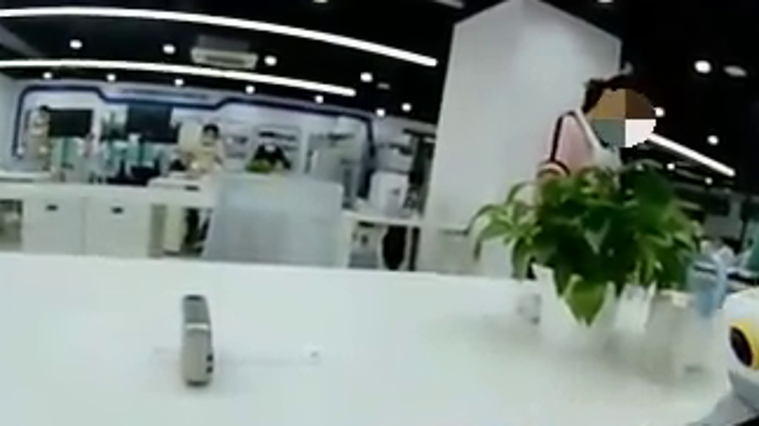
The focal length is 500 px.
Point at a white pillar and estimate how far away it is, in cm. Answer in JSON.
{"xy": [525, 59], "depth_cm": 310.6}
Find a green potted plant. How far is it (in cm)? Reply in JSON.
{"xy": [603, 232], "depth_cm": 69.6}
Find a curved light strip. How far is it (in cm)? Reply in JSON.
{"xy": [62, 10], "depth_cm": 334.8}
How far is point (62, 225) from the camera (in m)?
2.072
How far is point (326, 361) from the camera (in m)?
0.606
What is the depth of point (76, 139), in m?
4.174
